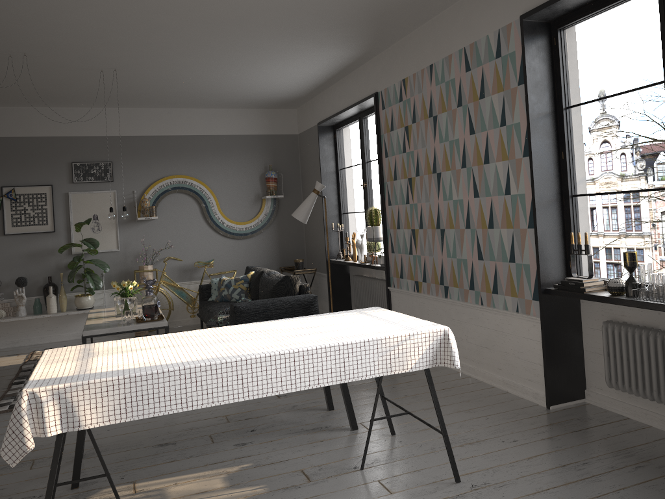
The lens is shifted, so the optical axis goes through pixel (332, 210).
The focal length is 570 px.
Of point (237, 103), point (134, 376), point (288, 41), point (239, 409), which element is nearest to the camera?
point (134, 376)

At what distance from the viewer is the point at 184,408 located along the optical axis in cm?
235

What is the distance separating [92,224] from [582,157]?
6.04 m

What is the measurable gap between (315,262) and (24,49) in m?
4.52

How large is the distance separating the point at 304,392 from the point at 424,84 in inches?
111

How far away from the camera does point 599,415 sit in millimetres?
3624

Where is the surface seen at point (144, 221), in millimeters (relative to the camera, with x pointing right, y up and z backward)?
(-2538, -149, -7758)

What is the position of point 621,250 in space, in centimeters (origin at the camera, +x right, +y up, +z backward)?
(2056, -286, -4084)

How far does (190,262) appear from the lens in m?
7.96

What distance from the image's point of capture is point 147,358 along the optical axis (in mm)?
2558

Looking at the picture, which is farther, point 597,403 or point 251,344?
point 597,403

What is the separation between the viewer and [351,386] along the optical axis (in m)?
4.57

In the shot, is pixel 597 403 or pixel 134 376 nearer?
pixel 134 376

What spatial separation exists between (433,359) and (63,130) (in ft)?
20.9

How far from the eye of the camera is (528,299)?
13.0ft

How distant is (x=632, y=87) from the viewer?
3926 centimetres

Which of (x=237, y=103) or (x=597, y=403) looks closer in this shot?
(x=597, y=403)

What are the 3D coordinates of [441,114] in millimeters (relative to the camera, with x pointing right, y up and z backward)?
(924, 817, -4882)

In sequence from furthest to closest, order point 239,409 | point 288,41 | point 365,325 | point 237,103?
point 237,103
point 288,41
point 239,409
point 365,325

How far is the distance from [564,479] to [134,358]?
2.15m

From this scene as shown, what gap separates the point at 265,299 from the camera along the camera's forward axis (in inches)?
222

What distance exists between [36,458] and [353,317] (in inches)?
84.9

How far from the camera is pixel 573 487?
2.73 metres
